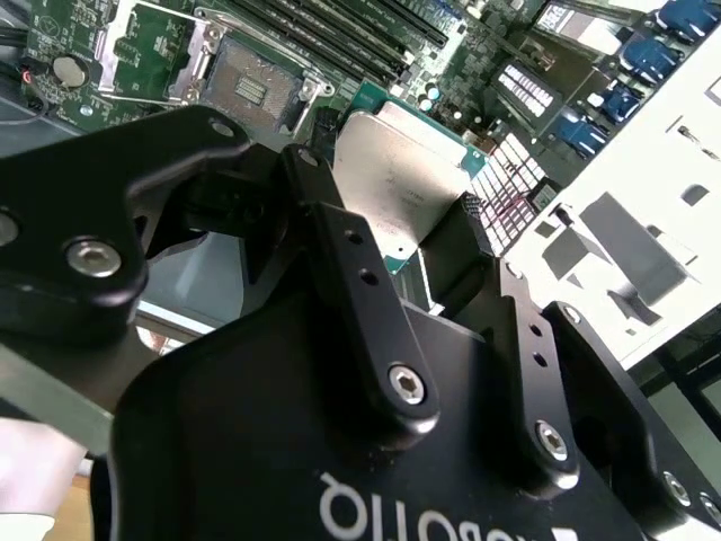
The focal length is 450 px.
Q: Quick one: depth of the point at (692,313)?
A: Roughly 0.484 m.
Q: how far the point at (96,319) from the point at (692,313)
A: It comes to 0.586 m.
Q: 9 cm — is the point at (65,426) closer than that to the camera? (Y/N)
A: Y
